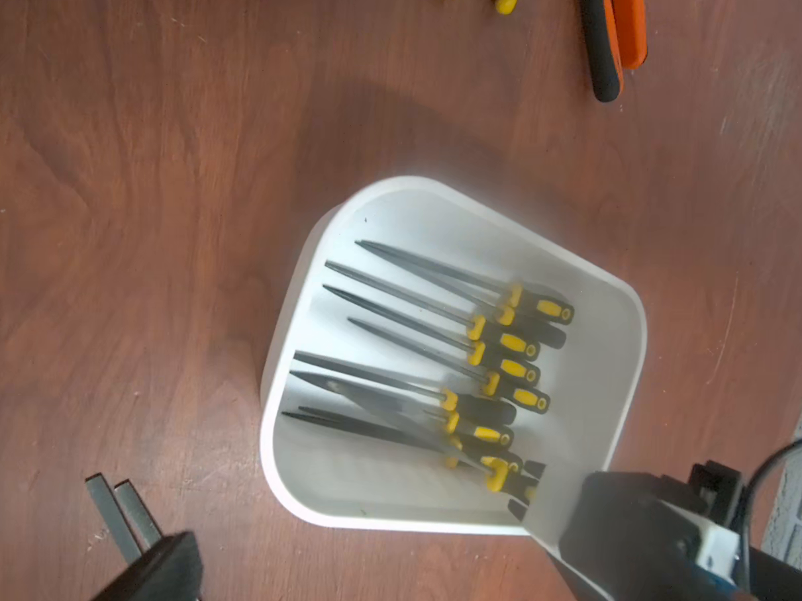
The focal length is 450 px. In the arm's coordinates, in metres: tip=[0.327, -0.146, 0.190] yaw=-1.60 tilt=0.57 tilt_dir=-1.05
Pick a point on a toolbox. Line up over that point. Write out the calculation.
Toolbox: pixel (345, 478)
Spot straight below the gripper: (281, 373)
Error right in the image ≈ 0.039 m
Error up in the image ≈ -0.075 m
Image right, in the arm's axes = (cos(yaw), sin(yaw)) = (cos(-1.60), sin(-1.60)) = (-0.029, -1.000)
Image up, in the arm's axes = (-sin(yaw), cos(yaw)) = (1.000, -0.029)
Move = error right × image right + error up × image up = 0.039 × (-0.029, -1.000) + (-0.075) × (1.000, -0.029) = (-0.076, -0.037) m
New position = tip + move = (0.327, -0.146) + (-0.076, -0.037) = (0.251, -0.183) m
Distance to move = √((-0.076)² + (-0.037)²) = 0.085 m
Lined up to begin with (within 0.02 m)? 0.085 ≥ 0.02, so no
